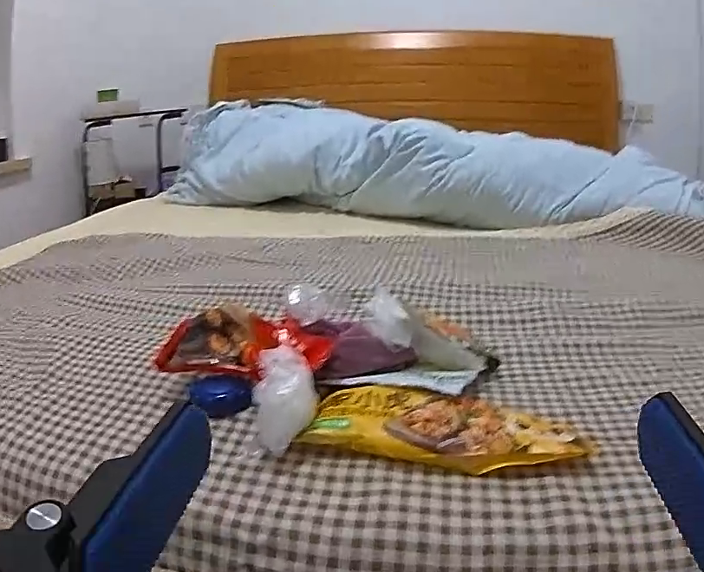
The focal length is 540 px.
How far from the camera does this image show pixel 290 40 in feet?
7.077

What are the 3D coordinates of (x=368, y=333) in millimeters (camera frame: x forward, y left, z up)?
(463, -14, -41)

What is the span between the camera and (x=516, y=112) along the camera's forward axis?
2.071 meters

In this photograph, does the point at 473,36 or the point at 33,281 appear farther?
the point at 473,36

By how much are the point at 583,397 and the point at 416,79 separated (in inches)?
76.09

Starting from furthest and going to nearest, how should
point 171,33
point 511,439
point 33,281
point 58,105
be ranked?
1. point 171,33
2. point 58,105
3. point 33,281
4. point 511,439

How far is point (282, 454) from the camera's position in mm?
375

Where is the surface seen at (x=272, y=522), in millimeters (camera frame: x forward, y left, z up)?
(309, 53, -147)

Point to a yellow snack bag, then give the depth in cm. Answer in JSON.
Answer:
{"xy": [443, 429], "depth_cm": 36.6}

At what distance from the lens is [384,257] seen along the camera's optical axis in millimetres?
903

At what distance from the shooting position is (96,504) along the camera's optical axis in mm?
76

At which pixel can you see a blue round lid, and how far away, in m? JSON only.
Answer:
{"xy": [219, 396], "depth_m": 0.422}

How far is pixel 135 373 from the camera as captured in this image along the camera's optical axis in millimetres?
489

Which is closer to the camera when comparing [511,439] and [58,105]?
[511,439]

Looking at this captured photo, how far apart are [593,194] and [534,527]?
90.6cm

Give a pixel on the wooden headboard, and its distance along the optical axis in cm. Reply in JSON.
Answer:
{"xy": [413, 78], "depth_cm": 211.3}

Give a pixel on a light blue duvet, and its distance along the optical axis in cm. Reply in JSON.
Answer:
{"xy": [430, 173], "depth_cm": 113.6}

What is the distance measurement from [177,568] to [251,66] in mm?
2252

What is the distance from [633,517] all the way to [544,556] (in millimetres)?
67

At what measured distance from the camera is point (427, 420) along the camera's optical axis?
14.93 inches

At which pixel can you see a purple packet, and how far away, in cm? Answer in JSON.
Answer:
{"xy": [365, 347], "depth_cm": 46.1}

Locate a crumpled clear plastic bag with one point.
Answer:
[284,399]

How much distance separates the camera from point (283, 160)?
1390mm
